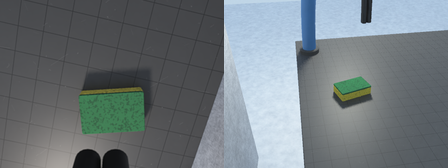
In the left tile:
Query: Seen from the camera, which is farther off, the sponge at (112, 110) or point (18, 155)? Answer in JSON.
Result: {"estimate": "point (18, 155)"}
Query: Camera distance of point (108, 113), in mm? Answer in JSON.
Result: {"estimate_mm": 363}
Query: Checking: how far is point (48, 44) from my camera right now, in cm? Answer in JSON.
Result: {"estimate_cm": 36.9}
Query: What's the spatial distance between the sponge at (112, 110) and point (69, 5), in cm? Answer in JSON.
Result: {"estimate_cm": 19.6}
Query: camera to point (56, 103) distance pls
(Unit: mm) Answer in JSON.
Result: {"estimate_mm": 393}
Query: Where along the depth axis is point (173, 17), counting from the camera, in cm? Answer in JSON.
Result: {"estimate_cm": 35.8}
